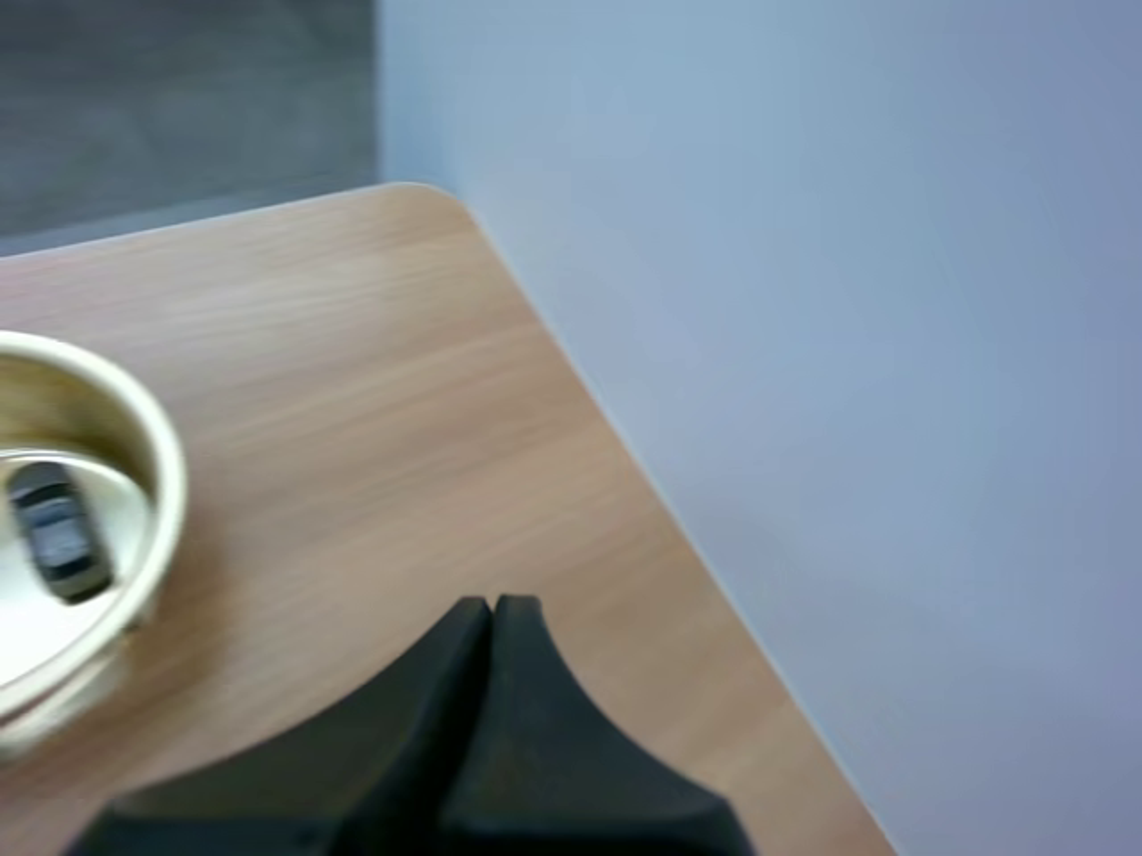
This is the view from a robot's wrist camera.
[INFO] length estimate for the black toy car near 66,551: 68 millimetres.
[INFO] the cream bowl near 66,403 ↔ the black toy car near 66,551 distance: 71 millimetres.
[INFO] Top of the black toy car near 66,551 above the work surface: 31 millimetres.
